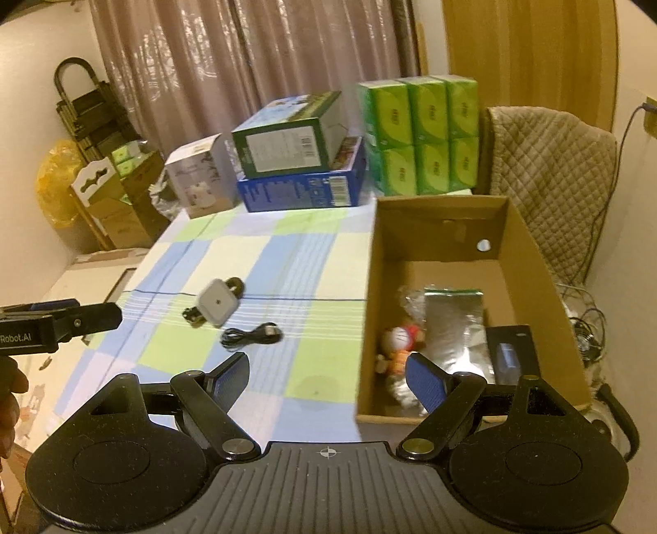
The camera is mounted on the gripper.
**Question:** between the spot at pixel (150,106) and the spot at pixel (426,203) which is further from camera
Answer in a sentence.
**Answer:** Of the spot at pixel (150,106) and the spot at pixel (426,203), the more distant from the viewpoint is the spot at pixel (150,106).

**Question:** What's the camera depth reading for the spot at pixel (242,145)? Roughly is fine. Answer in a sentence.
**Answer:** The spot at pixel (242,145) sits 61 centimetres from the camera.

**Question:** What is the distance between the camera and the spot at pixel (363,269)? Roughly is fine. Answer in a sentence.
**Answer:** From the lens, the spot at pixel (363,269) is about 54 centimetres away.

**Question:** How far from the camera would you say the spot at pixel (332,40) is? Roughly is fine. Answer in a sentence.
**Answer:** Measured from the camera, the spot at pixel (332,40) is 115 centimetres away.

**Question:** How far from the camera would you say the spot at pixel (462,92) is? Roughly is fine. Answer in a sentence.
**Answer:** From the viewpoint of this photo, the spot at pixel (462,92) is 49 centimetres away.

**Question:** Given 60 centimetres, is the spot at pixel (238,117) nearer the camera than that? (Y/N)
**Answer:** N

